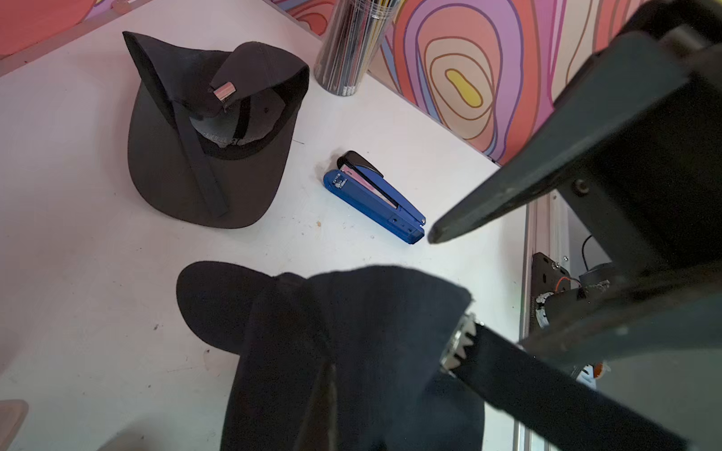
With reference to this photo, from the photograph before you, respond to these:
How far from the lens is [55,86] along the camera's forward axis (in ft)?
1.02

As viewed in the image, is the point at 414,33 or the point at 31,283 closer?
the point at 31,283

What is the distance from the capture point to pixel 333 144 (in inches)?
17.87

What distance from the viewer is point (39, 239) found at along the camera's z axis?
25.9cm

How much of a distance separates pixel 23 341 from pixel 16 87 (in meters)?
0.26

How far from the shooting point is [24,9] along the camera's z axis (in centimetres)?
30.7

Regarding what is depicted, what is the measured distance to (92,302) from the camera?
0.26 meters

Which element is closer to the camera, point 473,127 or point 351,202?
point 351,202

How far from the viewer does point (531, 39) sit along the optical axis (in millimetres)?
494

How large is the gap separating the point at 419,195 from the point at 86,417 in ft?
1.45

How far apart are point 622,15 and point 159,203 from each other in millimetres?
656

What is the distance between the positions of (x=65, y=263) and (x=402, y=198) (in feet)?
1.25

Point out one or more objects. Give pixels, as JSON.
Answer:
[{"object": "strap", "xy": [558, 400]}]

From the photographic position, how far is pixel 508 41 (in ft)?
1.66

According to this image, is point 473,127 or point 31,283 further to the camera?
point 473,127

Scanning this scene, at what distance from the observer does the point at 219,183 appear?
0.33 meters

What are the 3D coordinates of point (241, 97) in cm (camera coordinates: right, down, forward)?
(-12.6, -12.7, 30.0)

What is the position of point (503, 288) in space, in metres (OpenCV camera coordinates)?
(0.212, 0.086, 0.480)
